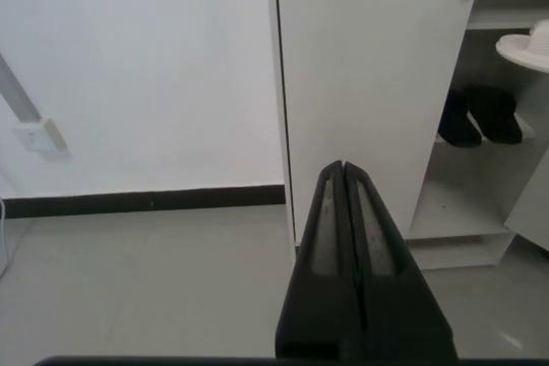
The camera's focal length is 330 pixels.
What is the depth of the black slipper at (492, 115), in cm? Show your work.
Physical size ≈ 8.0 cm
Endpoints: (475, 119), (515, 111)
Apparent size = √((515 - 475)² + (119 - 111)²) = 41 px
Depth = focal length × physical size / apparent size = 330 × 8.0 / 41 = 64.4 cm
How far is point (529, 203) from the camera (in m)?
0.641
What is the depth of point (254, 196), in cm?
90.3
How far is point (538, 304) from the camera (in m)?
0.734
